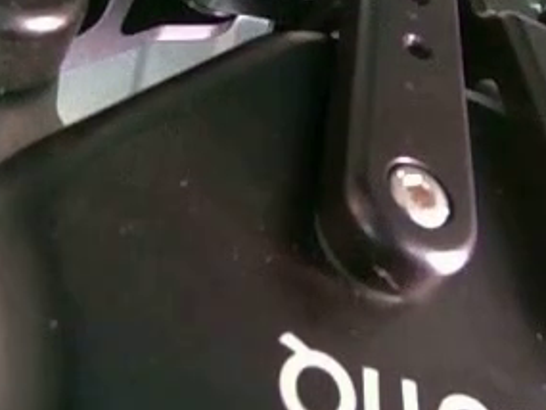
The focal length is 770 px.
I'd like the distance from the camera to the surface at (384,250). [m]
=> approx. 0.061 m
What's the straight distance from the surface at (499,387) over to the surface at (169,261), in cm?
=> approx. 2.8 cm
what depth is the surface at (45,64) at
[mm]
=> approx. 72 mm
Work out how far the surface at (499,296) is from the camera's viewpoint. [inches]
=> approx. 2.7 in
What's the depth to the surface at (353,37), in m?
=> approx. 0.079 m
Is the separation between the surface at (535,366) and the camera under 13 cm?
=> yep
